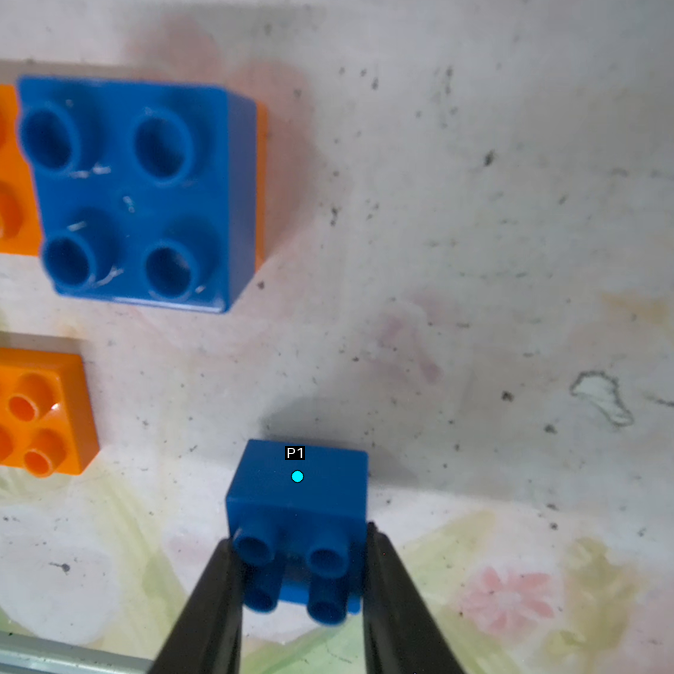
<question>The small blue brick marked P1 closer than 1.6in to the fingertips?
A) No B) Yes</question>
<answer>B</answer>
